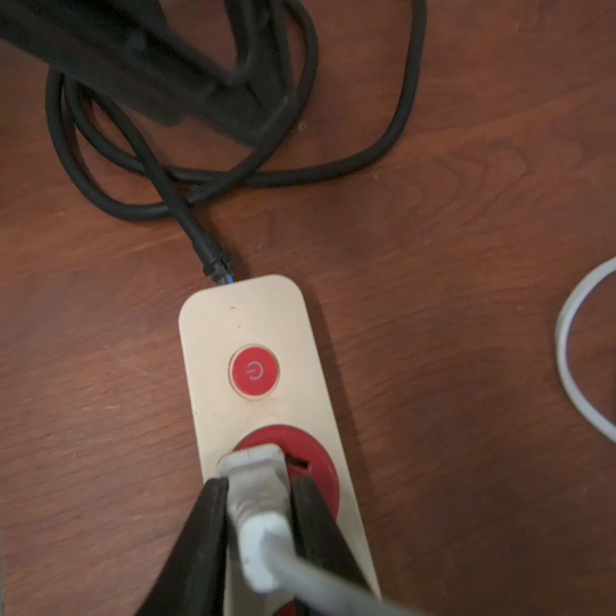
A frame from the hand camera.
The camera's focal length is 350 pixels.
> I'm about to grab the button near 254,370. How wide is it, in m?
My estimate is 0.016 metres.
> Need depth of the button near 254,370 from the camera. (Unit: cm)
Maybe 11.5 centimetres.
